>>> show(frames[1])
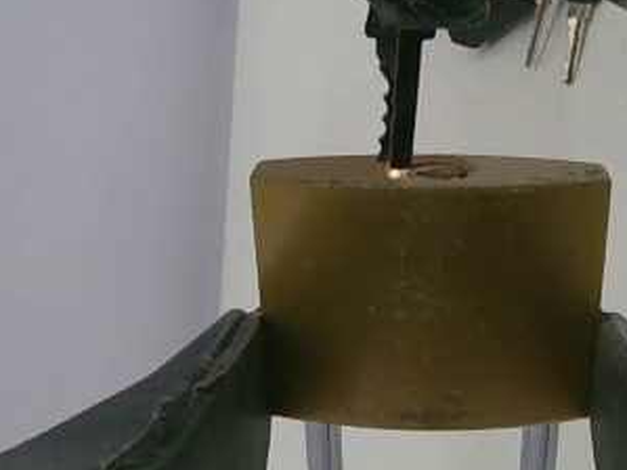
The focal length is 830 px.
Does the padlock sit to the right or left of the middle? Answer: right
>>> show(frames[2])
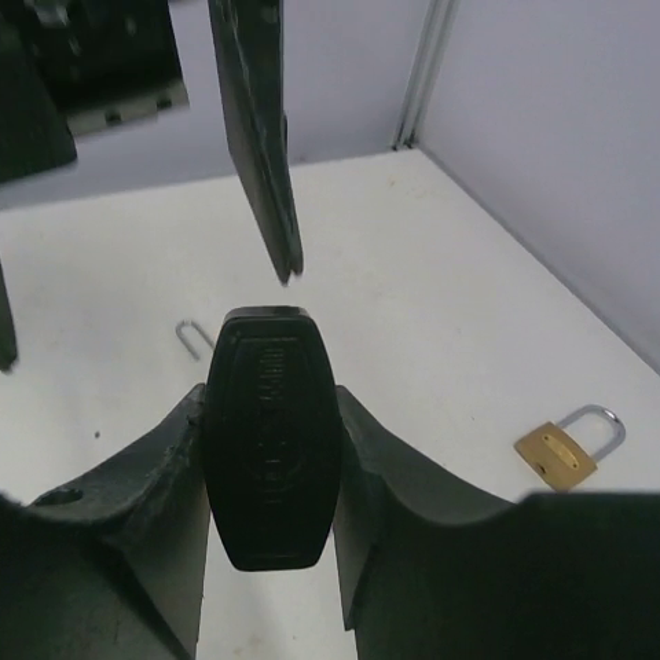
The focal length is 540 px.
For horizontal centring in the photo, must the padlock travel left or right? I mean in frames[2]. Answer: left
